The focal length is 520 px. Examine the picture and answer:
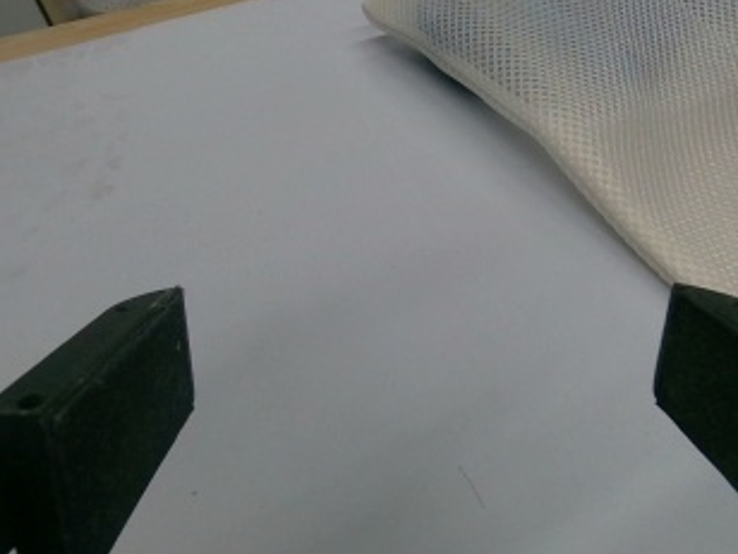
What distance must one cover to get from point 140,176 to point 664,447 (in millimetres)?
248

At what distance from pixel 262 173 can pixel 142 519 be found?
157 mm

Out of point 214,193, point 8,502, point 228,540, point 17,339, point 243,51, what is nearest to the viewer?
point 8,502

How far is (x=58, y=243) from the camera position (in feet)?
0.752

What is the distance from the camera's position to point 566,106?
229mm

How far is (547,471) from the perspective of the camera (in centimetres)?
15.1

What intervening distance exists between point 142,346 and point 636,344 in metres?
0.160

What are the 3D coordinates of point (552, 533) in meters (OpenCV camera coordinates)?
(0.050, 0.070, 0.141)

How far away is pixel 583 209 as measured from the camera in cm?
22.1

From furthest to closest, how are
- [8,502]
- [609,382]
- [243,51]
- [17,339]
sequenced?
[243,51] → [17,339] → [609,382] → [8,502]

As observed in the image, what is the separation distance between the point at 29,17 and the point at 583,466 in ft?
4.717

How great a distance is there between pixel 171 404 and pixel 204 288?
0.408ft

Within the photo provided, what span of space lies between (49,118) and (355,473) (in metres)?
0.275

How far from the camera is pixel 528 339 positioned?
0.181m

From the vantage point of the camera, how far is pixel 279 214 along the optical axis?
0.760 ft

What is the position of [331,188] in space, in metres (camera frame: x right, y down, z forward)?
(-0.017, -0.041, 0.240)

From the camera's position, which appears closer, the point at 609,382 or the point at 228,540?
the point at 228,540

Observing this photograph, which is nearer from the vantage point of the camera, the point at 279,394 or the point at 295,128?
the point at 279,394

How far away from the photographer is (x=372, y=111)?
0.279 m

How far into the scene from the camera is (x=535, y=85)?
9.25 inches

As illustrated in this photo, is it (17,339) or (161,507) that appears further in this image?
(17,339)

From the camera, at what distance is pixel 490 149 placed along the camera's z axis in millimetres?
251

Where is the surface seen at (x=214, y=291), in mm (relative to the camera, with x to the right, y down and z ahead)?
(-61, 6, 205)
